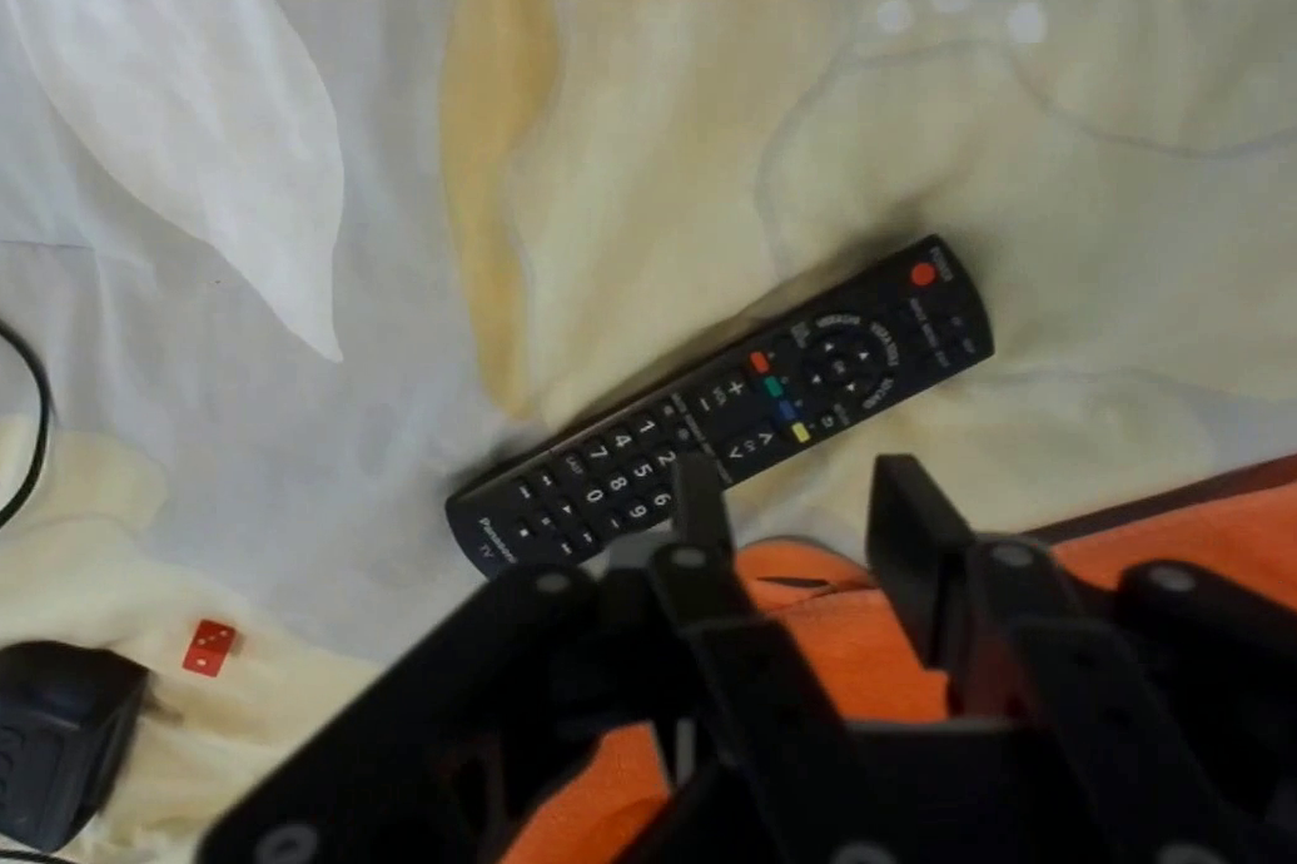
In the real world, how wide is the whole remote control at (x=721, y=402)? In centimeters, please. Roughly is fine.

Approximately 5 cm.

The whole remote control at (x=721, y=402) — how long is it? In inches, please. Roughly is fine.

Approximately 8 in.

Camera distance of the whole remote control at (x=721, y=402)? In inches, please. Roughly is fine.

Approximately 13 in.

